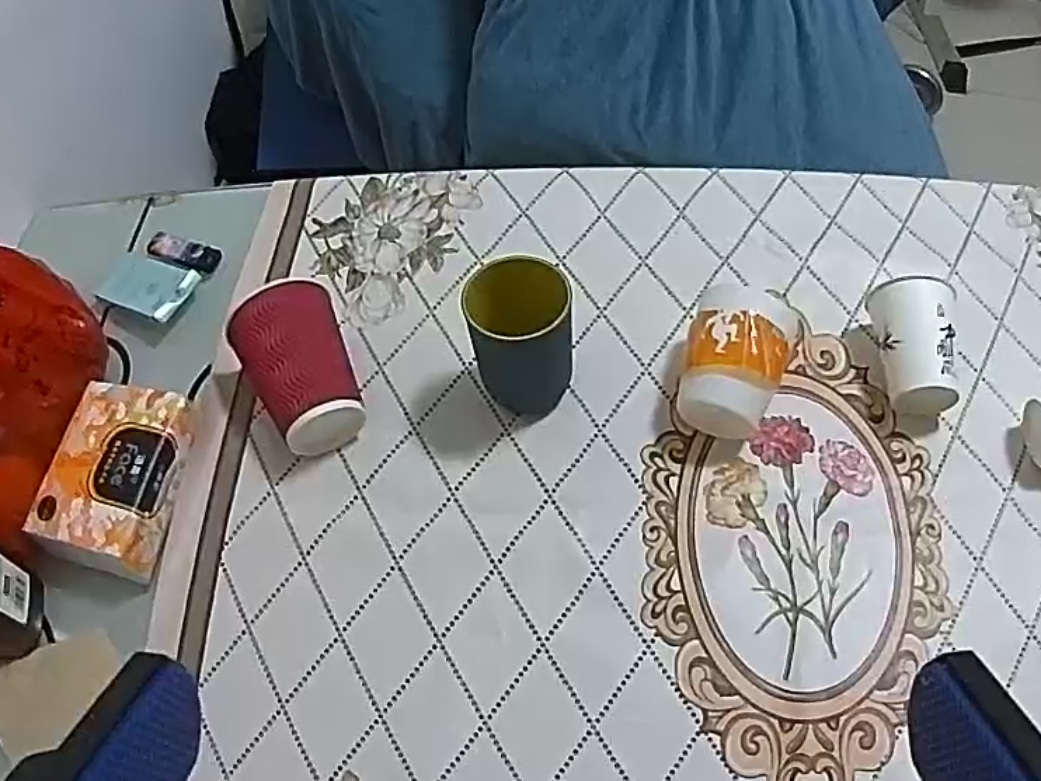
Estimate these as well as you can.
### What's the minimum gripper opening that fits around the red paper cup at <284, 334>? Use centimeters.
7 centimeters

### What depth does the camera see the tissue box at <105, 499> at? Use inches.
21 inches

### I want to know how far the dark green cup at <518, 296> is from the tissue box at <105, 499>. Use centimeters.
32 centimeters

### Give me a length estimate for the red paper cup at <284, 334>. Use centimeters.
13 centimeters

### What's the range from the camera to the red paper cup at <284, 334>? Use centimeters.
59 centimeters

